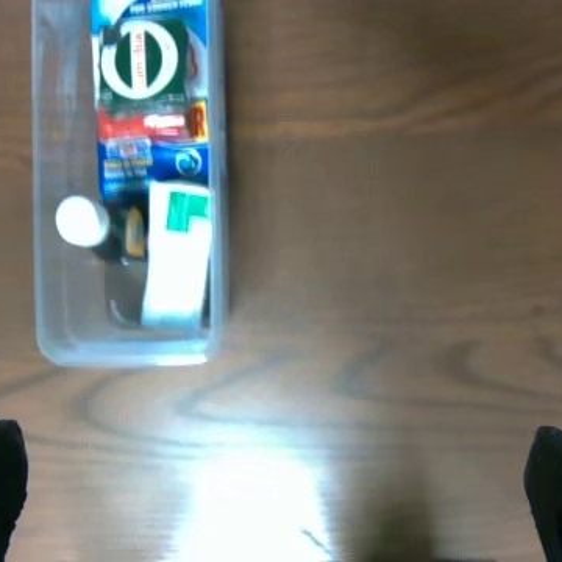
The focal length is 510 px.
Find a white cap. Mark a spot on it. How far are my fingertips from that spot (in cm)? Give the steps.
Where the fingertips would meet: pixel (273, 465), depth ≈ 9.5 cm
White cap: pixel (83, 217), depth ≈ 33.7 cm
Forward = object depth - fingertip depth = 33.7 - 9.5 = 24.2 cm
Right of the fingertips ≈ -12.7 cm
Down from the fingertips ≈ -7.6 cm
Distance = √(forward² + right² + down²) = √(24.2² + (-12.7)² + (-7.6)²) = 28.4 cm
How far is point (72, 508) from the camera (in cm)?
45.4
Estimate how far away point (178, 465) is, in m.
0.447
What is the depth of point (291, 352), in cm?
43.9
